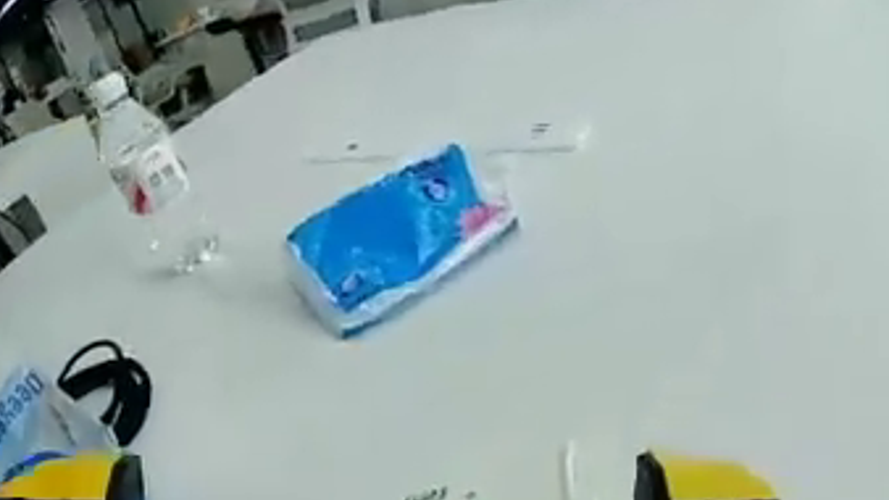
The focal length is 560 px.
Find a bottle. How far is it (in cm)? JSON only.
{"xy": [132, 138], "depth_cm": 42.2}
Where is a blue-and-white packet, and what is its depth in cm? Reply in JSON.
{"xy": [32, 425], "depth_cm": 28.3}
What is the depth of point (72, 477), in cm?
8.5
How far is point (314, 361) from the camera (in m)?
0.343
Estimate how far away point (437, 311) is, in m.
0.364
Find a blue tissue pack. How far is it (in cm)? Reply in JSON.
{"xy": [377, 248], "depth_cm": 37.8}
